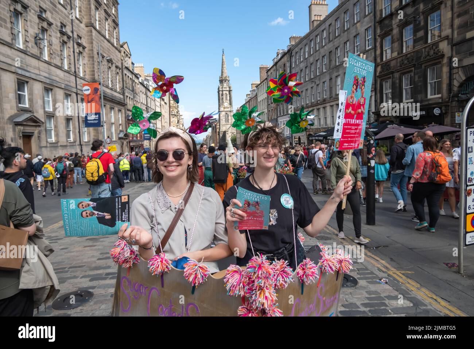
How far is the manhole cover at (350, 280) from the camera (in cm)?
453.1
